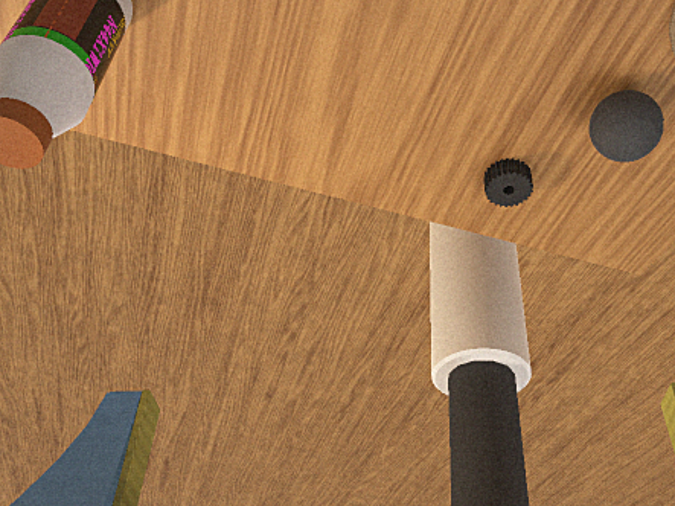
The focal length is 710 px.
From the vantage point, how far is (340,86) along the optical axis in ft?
1.430

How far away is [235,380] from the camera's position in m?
2.521

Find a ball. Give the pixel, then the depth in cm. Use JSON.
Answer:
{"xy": [627, 125], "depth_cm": 39.6}

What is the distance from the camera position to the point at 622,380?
2353mm

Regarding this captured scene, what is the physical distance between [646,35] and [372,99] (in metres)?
0.161

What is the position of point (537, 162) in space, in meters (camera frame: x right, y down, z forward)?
(0.133, -0.060, 0.468)

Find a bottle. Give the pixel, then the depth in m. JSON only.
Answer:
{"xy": [52, 63], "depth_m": 0.335}

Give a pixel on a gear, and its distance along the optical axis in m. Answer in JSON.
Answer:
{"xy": [508, 182], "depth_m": 0.464}

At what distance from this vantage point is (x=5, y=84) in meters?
0.328

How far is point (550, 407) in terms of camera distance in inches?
99.21

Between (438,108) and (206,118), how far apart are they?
148 millimetres

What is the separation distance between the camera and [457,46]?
1.341 feet

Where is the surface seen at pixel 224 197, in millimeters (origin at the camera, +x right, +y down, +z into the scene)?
(-288, -142, 1842)

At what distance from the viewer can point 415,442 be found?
9.159ft

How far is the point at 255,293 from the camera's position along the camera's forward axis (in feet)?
7.007

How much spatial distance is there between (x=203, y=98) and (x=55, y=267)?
5.971 feet
